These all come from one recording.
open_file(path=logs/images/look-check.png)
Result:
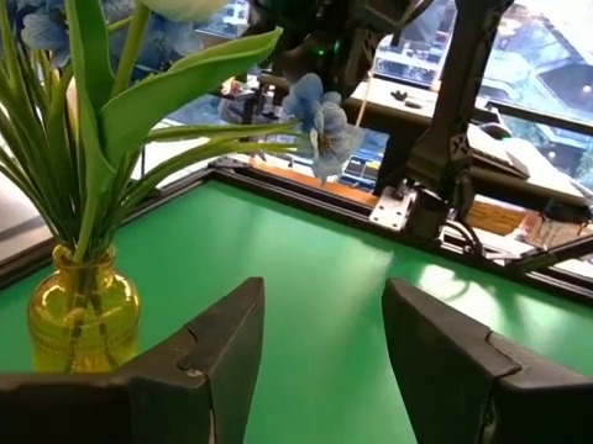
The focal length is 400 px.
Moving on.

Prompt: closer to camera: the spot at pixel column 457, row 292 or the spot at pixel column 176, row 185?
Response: the spot at pixel column 457, row 292

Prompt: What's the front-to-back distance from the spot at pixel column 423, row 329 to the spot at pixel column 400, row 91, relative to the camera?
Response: 101 centimetres

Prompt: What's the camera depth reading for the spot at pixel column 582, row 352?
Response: 48 centimetres

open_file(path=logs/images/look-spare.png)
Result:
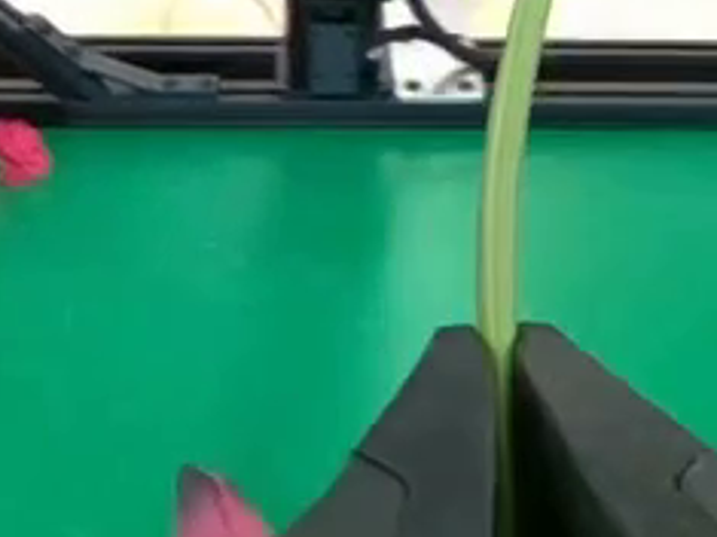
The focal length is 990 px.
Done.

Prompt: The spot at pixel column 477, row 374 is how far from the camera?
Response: 9 centimetres

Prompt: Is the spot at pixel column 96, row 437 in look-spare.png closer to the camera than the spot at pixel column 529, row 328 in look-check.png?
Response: yes

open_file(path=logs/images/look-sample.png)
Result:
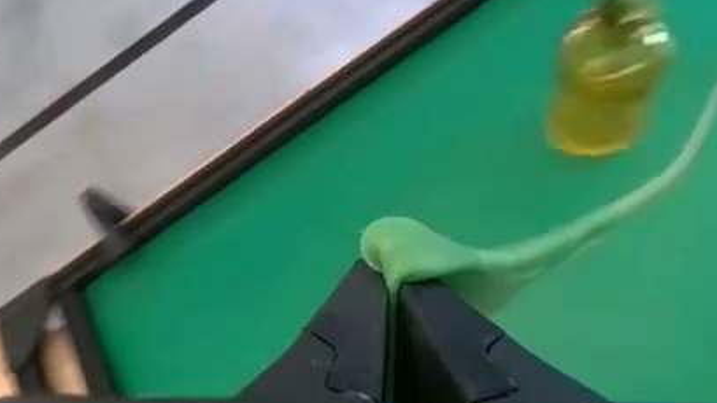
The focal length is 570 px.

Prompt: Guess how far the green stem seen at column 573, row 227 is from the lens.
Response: 41 centimetres

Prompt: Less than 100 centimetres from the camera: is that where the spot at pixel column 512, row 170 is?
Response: yes

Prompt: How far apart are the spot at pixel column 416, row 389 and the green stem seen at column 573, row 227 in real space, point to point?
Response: 37 centimetres

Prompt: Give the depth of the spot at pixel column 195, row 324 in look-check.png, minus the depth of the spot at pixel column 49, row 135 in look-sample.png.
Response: -151 centimetres

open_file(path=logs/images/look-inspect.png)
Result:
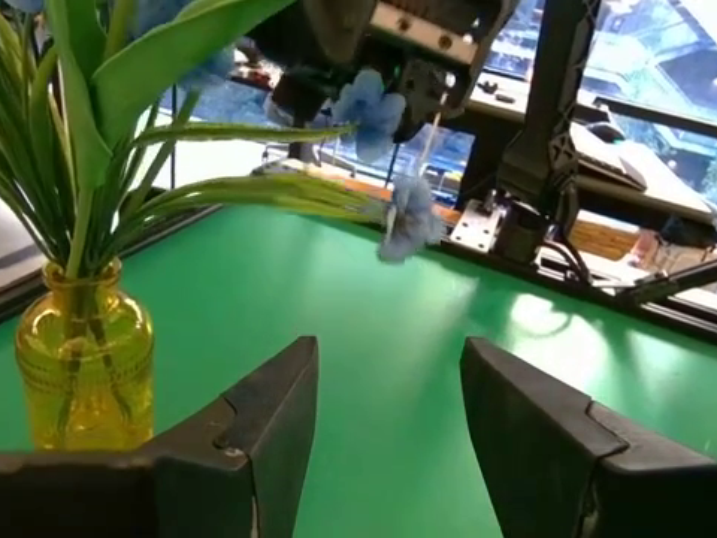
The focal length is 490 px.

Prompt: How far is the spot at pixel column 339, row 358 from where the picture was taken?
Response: 42 centimetres

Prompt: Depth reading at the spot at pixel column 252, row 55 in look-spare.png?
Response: 60 centimetres

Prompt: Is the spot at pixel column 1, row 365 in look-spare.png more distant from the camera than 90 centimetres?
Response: no

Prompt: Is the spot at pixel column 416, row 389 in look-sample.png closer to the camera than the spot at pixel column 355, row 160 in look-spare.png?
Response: yes

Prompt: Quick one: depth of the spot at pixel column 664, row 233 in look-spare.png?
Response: 52 centimetres

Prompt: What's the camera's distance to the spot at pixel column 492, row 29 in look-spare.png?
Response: 65 centimetres

